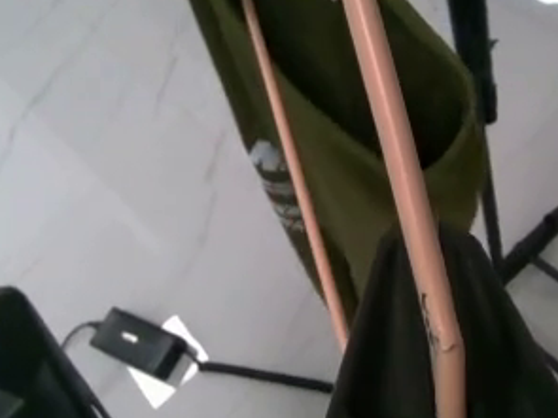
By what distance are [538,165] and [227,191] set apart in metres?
0.752

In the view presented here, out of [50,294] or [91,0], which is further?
[91,0]

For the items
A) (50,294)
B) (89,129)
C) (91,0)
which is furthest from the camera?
(91,0)

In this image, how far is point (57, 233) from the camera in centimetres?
172.3

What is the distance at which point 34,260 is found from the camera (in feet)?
5.559

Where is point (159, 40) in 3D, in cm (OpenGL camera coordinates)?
(-36.5, 52.8, -204.7)

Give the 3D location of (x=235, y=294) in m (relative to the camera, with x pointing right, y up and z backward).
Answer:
(-0.093, -0.192, -1.393)

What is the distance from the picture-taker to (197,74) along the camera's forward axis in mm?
1883

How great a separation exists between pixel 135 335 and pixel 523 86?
1057 millimetres

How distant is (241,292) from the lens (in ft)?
4.566

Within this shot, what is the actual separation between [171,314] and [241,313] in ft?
0.569

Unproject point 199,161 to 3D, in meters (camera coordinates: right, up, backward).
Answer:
(-0.202, 0.122, -1.675)

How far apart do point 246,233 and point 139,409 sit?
45.6 centimetres

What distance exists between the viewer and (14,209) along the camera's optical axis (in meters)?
1.842

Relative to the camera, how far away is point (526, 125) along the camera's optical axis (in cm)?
134.4

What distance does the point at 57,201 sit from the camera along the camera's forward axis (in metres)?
1.792

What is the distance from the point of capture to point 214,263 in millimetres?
1465

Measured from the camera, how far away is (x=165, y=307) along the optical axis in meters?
1.444

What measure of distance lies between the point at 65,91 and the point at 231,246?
940 mm

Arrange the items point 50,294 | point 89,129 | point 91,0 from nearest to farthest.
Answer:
point 50,294
point 89,129
point 91,0

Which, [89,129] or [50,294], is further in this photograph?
[89,129]

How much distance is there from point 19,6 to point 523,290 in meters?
2.179
